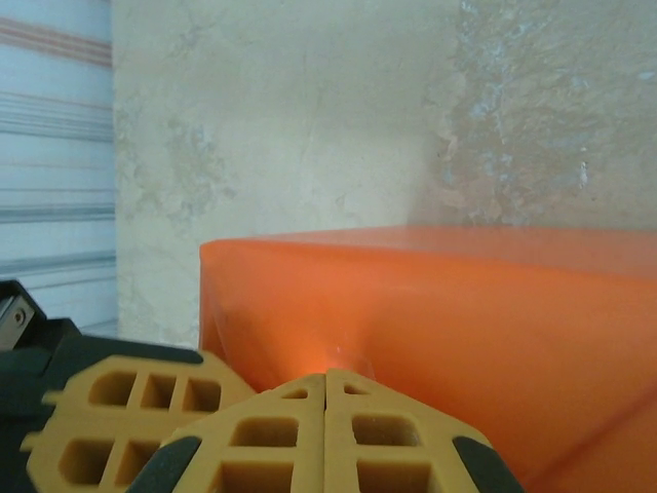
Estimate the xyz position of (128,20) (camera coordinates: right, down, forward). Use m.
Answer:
(-0.244, -0.277, 0.496)

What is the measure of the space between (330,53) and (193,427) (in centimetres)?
28.1

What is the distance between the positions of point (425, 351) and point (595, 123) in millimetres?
168

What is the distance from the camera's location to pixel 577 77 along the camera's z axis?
193mm

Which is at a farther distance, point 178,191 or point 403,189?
point 178,191

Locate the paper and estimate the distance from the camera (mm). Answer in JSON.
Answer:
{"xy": [462, 308], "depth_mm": 82}

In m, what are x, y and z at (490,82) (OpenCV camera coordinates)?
(0.090, -0.088, 0.220)

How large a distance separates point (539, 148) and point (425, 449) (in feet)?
0.628

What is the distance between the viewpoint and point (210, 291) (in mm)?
140

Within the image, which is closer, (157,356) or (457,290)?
(457,290)

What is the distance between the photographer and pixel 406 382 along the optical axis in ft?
0.294

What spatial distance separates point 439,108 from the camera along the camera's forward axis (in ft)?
0.789

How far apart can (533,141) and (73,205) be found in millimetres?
599

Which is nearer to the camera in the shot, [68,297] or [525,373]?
[525,373]

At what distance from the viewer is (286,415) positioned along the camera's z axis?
0.072 metres

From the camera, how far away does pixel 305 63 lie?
1.011 ft

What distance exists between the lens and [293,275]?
112 millimetres

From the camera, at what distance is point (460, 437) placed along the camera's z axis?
6.4cm
